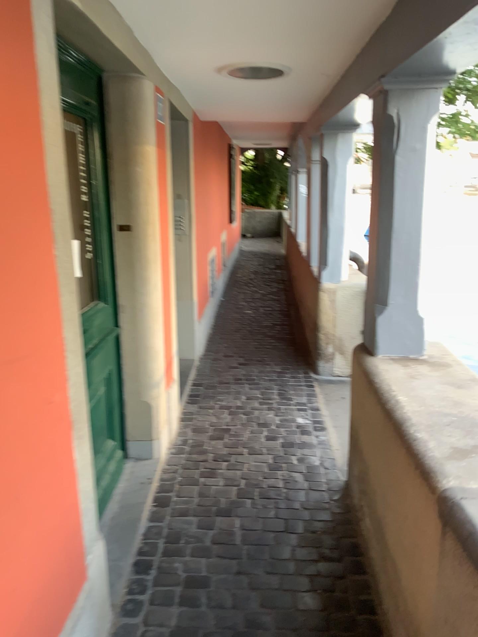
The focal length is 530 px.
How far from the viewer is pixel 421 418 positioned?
168 cm

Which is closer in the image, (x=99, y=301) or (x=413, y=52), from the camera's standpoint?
(x=413, y=52)

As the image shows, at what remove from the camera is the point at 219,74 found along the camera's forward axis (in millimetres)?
2875

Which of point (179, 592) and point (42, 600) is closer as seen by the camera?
point (42, 600)

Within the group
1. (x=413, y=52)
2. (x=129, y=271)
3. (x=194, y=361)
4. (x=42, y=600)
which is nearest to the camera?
(x=42, y=600)

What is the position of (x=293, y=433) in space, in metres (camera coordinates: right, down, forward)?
(0.33, 0.72, 3.25)

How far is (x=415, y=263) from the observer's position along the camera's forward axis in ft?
7.29

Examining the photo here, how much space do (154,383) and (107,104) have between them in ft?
4.75

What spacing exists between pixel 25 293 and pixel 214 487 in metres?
1.76

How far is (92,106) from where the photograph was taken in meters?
2.24

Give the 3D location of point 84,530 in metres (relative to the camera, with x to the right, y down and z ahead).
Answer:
(-0.46, 0.63, 1.55)

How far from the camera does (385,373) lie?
2.09 meters

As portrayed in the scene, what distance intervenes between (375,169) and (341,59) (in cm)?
67

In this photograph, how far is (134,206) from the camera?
8.35 feet

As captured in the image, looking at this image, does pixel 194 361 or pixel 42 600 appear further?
pixel 194 361

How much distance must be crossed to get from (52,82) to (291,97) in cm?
247

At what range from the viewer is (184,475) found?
274 cm

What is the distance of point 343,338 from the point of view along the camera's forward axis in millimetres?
4113

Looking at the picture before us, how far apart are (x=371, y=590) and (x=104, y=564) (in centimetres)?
98

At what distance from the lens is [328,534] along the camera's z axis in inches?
89.7

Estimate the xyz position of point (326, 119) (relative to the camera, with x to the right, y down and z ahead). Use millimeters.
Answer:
(620, -1419, 3799)

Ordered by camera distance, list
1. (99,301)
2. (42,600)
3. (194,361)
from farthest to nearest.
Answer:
(194,361), (99,301), (42,600)

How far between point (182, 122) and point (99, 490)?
286 cm
